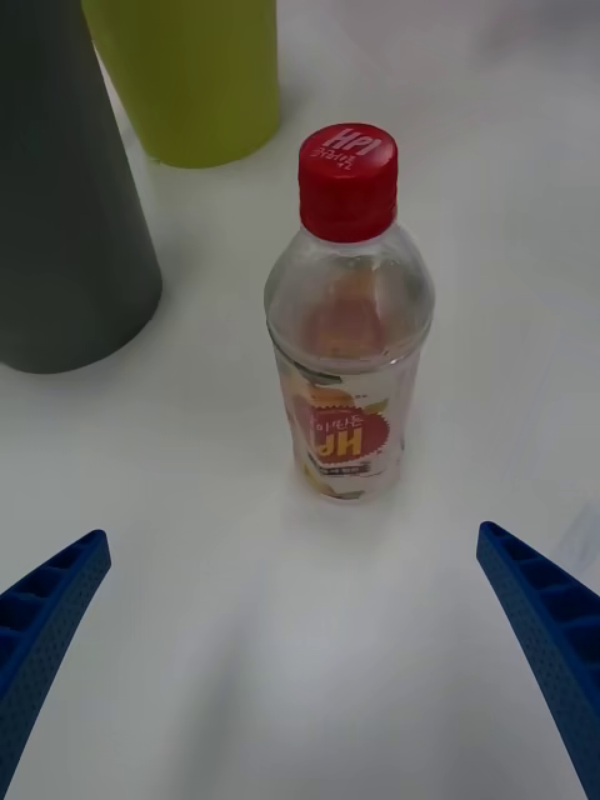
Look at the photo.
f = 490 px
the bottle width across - 66 millimeters
